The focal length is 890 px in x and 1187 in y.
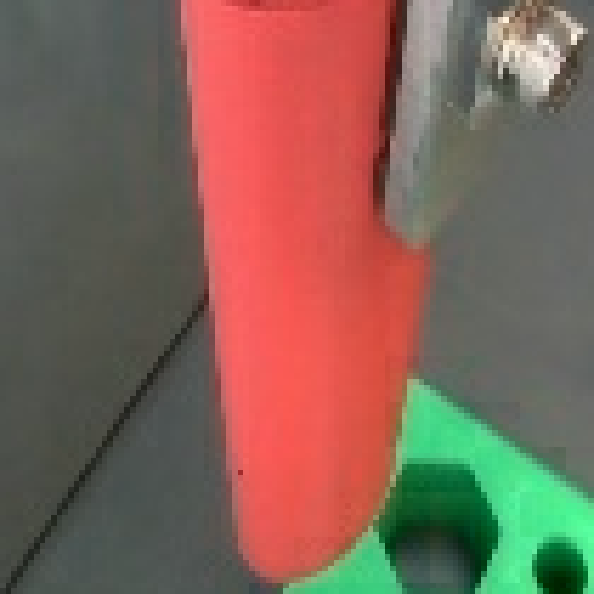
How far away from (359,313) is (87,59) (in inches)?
13.28

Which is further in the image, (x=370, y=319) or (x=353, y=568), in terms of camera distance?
(x=353, y=568)

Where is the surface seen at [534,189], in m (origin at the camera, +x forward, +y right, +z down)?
(0.529, 0.141, -0.048)

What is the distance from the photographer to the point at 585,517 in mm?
383

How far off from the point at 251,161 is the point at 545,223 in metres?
0.406

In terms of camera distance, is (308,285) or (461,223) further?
(461,223)

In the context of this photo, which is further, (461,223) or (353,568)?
(461,223)

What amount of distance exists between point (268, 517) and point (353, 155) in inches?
3.86

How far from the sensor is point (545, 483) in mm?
391

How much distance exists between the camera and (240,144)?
0.139 meters

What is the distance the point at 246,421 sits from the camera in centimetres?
19.3

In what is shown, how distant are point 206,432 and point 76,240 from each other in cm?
10.2

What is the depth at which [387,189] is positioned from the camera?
14.6cm

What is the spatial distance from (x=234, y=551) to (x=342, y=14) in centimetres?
34.5

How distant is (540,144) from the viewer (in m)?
0.544

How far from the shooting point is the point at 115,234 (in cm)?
47.4

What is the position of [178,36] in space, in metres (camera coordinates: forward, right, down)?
(0.497, -0.067, -0.110)

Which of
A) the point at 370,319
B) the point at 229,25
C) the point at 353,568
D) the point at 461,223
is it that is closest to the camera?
the point at 229,25

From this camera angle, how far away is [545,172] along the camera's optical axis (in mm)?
534

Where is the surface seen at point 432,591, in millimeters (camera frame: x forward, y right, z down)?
(423, 64, 104)

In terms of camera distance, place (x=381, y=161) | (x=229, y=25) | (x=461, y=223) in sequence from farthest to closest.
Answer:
(x=461, y=223)
(x=381, y=161)
(x=229, y=25)

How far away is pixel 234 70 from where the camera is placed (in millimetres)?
129

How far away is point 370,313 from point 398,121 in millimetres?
40
